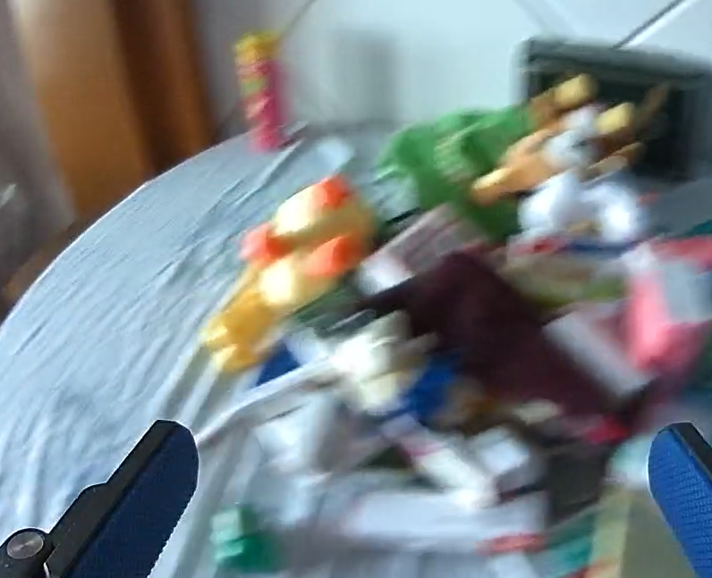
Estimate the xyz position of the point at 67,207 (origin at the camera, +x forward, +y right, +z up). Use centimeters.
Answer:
(134.5, -78.8, 20.8)

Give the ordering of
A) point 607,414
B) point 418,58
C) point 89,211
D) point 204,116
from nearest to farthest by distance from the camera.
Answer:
1. point 607,414
2. point 418,58
3. point 204,116
4. point 89,211

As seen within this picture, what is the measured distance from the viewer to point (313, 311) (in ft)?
1.713

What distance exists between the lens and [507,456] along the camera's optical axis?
1.226 feet

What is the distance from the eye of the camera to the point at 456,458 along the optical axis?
38.3 centimetres

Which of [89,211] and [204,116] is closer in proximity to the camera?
[204,116]

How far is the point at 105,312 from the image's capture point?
0.645m

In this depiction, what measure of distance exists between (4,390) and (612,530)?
2.078 ft

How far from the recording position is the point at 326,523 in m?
0.411

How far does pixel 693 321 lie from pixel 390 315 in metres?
0.251

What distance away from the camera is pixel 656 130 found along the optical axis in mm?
696

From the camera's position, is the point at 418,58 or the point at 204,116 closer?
the point at 418,58

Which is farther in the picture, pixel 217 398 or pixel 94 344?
pixel 94 344

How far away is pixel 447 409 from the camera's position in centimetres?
40.2

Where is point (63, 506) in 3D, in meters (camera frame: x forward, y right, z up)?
(0.435, -0.277, -0.202)

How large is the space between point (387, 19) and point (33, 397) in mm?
778

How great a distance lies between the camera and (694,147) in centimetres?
69.2

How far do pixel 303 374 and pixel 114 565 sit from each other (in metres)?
0.384

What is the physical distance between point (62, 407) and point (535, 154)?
589 millimetres

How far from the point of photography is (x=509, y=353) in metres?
0.420

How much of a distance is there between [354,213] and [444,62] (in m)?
0.424

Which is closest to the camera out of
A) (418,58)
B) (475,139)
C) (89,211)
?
(475,139)

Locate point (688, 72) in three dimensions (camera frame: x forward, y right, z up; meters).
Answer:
(0.669, 0.487, 0.323)
